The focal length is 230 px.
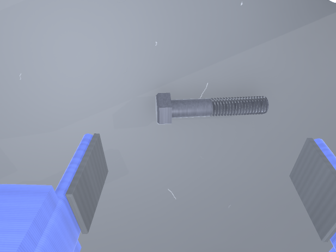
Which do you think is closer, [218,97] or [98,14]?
[98,14]

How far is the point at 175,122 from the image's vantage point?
13.3cm

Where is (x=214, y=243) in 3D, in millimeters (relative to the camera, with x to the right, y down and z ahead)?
(40, 101, 196)

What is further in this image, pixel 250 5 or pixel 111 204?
pixel 111 204

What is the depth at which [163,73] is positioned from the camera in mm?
118

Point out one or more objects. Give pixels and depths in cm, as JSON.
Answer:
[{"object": "bolt", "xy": [207, 107], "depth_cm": 11.7}]

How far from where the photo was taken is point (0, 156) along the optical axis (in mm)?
131

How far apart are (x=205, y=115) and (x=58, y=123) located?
8.0 cm

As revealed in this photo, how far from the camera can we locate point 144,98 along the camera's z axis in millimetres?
124

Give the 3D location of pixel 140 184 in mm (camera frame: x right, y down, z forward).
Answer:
(-18, 39, 154)

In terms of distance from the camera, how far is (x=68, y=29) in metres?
0.103

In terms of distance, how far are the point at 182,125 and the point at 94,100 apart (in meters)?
0.051

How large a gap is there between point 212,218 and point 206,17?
0.145 metres

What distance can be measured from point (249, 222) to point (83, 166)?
16.2 centimetres

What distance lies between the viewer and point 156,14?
105 mm

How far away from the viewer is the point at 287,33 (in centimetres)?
11.5

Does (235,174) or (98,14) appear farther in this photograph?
(235,174)

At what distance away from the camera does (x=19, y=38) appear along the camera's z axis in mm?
103
